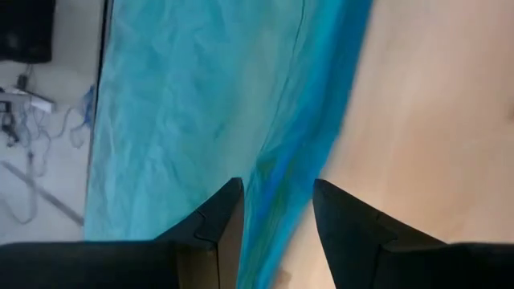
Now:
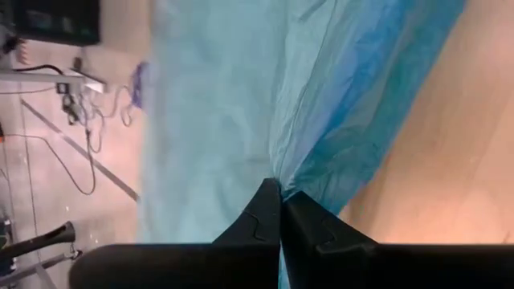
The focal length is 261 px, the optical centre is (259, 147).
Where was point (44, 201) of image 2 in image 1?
out of view
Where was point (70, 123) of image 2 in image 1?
[9, 144]
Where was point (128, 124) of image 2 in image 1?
[77, 146]
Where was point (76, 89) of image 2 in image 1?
[19, 108]
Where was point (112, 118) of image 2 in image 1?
[59, 139]
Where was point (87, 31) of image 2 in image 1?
[36, 49]
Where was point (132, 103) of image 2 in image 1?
[83, 124]
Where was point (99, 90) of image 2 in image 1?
[47, 109]
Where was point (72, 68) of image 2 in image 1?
[16, 86]
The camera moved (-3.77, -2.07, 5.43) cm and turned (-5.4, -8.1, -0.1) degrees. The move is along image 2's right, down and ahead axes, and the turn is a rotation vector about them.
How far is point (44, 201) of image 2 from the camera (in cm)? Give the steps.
In image 1: out of view, so can't triangulate
Depth ≈ 352.4 cm
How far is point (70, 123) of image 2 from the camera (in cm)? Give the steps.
In image 1: (9, 144)
Lens distortion: small
Without the rotation = (9, 144) rotated by (5.4, 8.1, 0.1) degrees = (71, 121)
Shift in y = 121 - 123 = -2 px, too small to triangulate
Depth ≈ 260.8 cm
